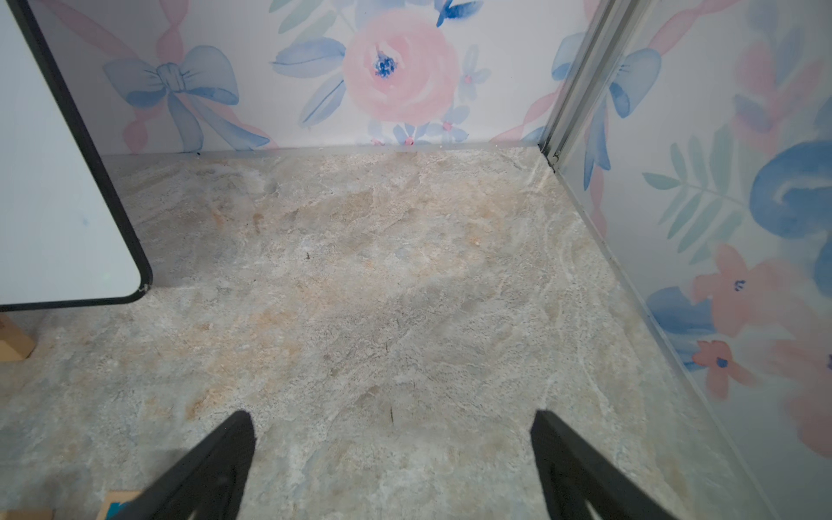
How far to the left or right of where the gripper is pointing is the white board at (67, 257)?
21.4 cm left

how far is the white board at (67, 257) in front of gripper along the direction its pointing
10.4 cm

